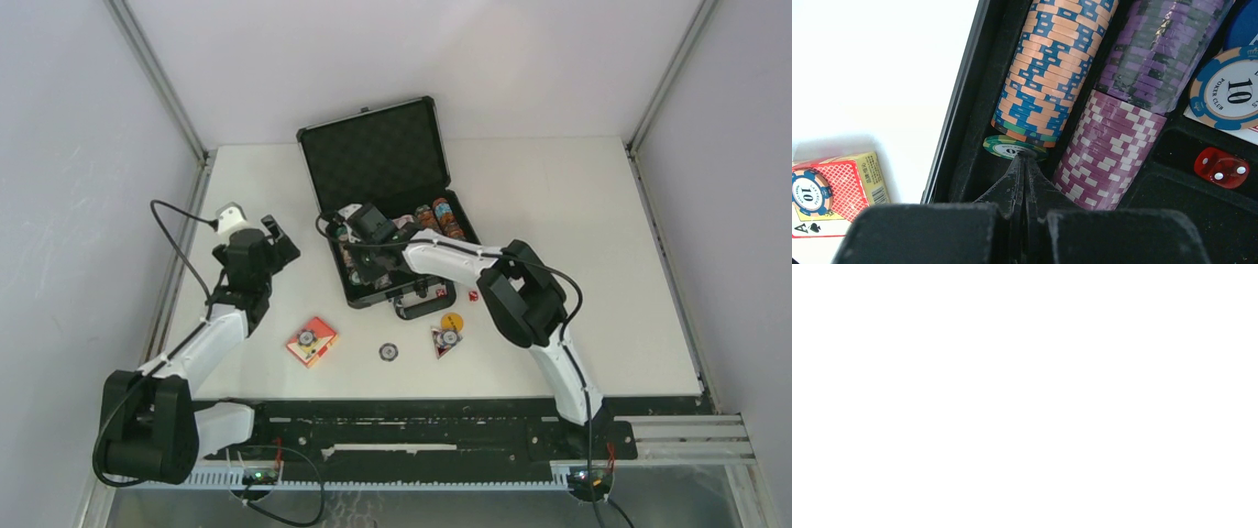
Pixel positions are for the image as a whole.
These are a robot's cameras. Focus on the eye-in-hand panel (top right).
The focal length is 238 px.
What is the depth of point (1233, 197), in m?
0.135
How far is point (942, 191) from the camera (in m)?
0.139
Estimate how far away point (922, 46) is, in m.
0.165
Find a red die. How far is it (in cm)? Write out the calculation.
Pixel: (1222, 167)
Edges: (1214, 183), (1228, 154)
Apparent size = √((1228 − 1214)² + (183 − 154)²) = 32 px
Physical size ≈ 1.8 cm
Distance from the camera = focal length × physical size / apparent size = 238 × 1.8 / 32 = 13.4 cm
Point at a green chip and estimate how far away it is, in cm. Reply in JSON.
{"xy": [1009, 147], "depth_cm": 13.0}
